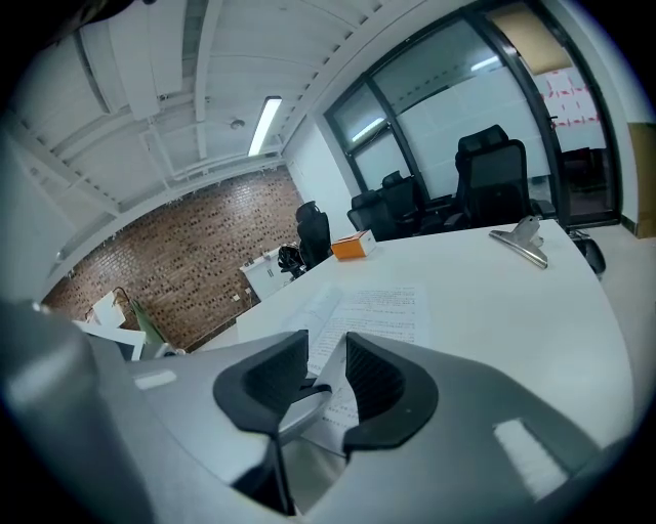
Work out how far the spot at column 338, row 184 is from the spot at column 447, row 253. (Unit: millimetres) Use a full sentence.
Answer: A string stretched from the spot at column 338, row 184 to the spot at column 447, row 253 would measure 2321 mm.
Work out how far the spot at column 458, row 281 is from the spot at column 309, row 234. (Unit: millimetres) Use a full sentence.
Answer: A string stretched from the spot at column 458, row 281 to the spot at column 309, row 234 would measure 1250 mm.
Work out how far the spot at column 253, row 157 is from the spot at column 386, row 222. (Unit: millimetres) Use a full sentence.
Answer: A string stretched from the spot at column 253, row 157 to the spot at column 386, row 222 would measure 2842 mm.
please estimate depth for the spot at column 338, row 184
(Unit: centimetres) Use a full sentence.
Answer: From the viewpoint of this photo, the spot at column 338, row 184 is 232.5 cm away.
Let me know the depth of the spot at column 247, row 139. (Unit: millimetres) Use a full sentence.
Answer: The spot at column 247, row 139 is at a depth of 2127 mm.
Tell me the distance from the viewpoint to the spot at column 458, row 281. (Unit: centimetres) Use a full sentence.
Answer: The spot at column 458, row 281 lies at roughly 20.7 cm from the camera.
